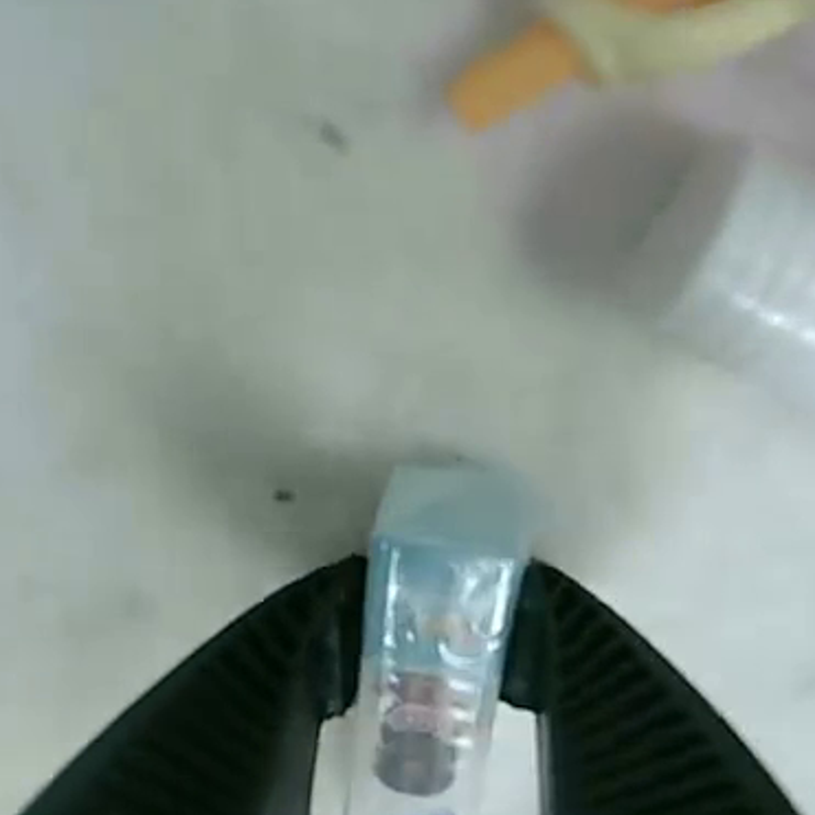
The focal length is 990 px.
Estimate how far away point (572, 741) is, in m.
0.099
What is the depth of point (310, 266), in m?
0.108
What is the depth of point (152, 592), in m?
0.126
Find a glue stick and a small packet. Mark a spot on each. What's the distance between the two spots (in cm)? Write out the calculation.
Glue stick: at (798, 284), depth ≈ 8.9 cm
Small packet: at (451, 539), depth ≈ 10.7 cm
Offset across the image ≈ 4.0 cm
Depth offset = 10.7 - 8.9 = 1.8 cm
Total distance = √(offset across the image² + depth offset²) = √(4.0² + 1.8²) = 4.4 cm
